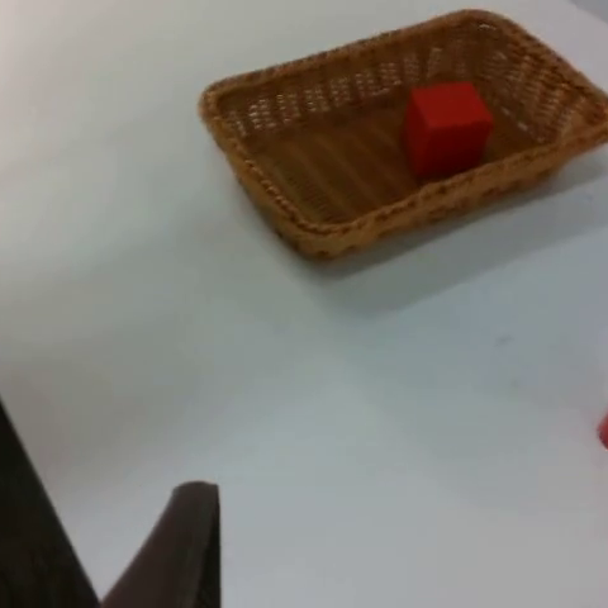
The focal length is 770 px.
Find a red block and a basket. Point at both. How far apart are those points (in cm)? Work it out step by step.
Red block: pixel (450, 120), depth ≈ 57.3 cm
Basket: pixel (308, 129), depth ≈ 65.2 cm
Difference in the image plane ≈ 9.8 cm
Depth difference = 65.2 - 57.3 = 7.9 cm
Total distance = √(difference in the image plane² + depth difference²) = √(9.8² + 7.9²) = 12.6 cm
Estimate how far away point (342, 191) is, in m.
0.61
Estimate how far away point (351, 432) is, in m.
0.49
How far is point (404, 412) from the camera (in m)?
0.49
